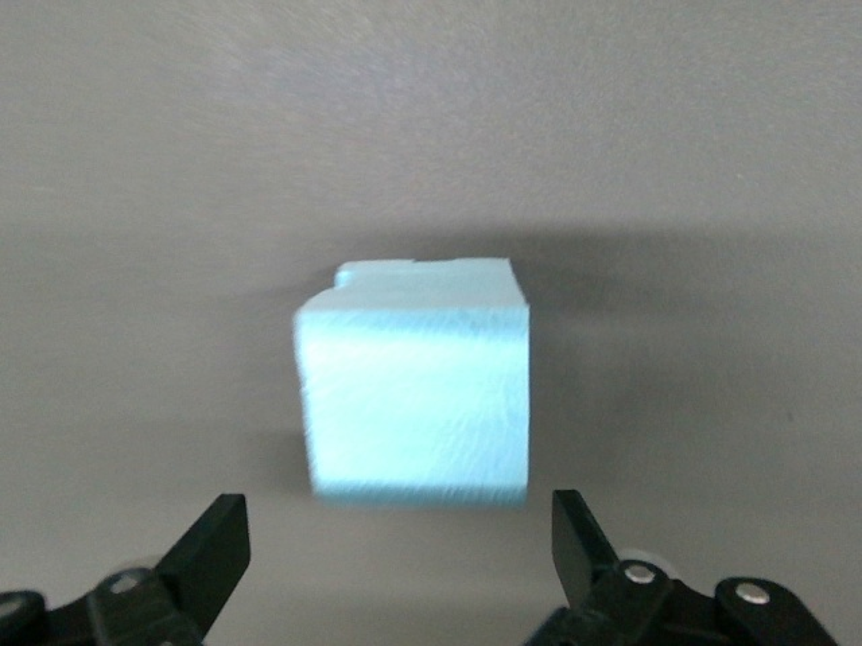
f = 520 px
- What distance lies between the blue block located at (414, 349) and the tips of the gripper in cm?
= 7
